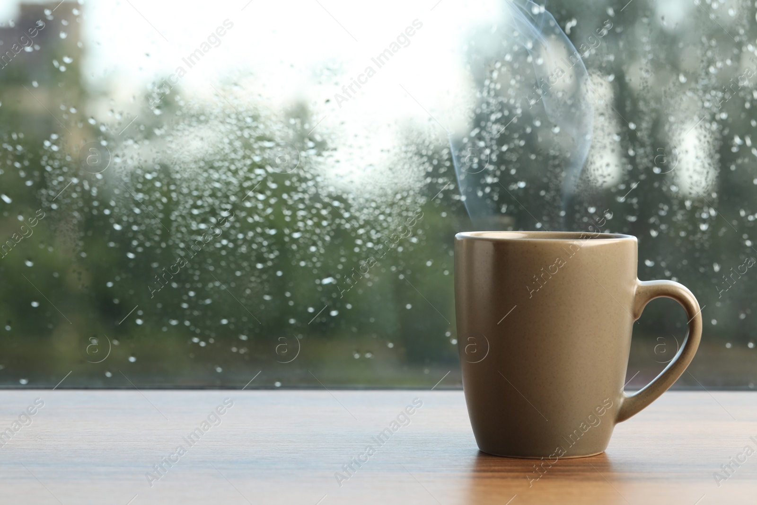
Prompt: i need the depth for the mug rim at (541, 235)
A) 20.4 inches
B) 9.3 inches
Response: A) 20.4 inches

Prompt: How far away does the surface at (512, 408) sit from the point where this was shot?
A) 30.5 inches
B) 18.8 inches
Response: B) 18.8 inches

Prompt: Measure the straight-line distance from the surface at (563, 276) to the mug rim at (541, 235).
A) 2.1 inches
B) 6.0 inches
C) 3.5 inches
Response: A) 2.1 inches

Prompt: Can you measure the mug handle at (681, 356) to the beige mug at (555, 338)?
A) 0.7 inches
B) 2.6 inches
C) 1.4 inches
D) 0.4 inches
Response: B) 2.6 inches

